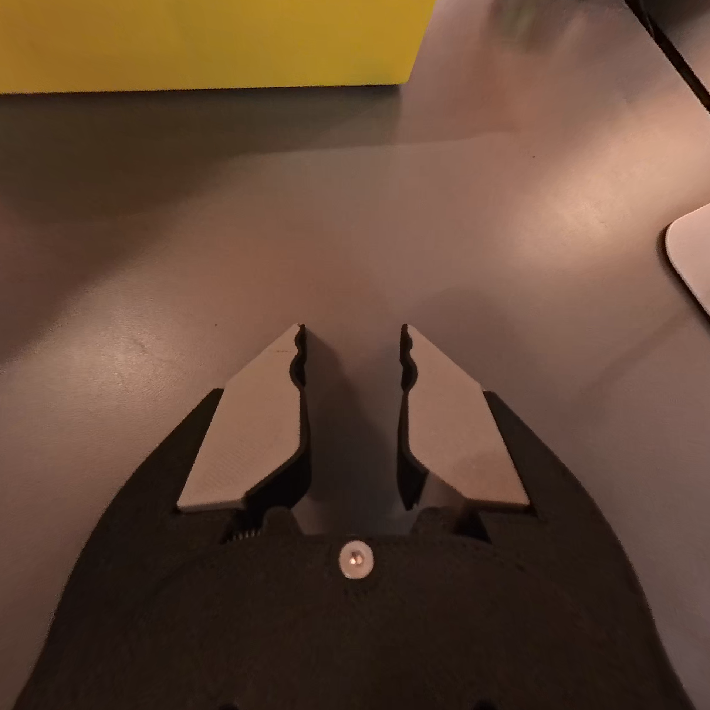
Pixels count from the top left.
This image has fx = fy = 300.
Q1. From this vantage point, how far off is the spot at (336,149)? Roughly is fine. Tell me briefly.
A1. The camera is 0.19 meters from the spot at (336,149).

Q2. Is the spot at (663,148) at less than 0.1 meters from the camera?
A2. no

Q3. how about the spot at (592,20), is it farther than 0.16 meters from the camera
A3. yes

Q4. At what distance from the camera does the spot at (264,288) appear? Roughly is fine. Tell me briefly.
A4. Somewhere near 0.16 meters.

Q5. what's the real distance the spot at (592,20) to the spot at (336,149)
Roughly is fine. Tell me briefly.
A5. Looks like 0.28 meters.

